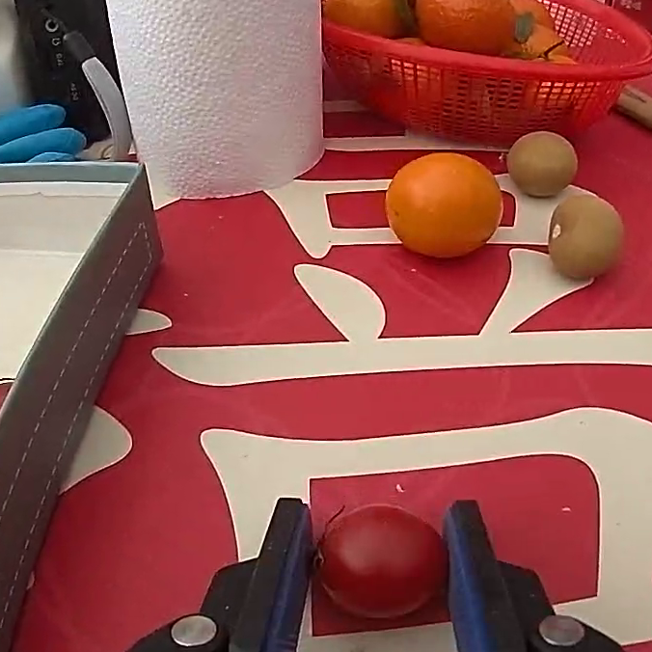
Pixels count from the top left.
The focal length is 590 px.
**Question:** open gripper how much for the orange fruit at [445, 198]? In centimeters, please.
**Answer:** Maybe 3.5 cm.

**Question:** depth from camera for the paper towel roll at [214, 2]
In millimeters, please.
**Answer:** I'd say 152 mm.

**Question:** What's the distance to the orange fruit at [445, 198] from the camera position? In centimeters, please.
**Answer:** Its depth is about 16.5 cm.

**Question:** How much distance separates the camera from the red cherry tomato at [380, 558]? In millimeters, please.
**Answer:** About 106 mm from the camera.

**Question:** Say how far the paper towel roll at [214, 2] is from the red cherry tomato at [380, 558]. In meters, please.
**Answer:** Around 0.163 m, point to point.

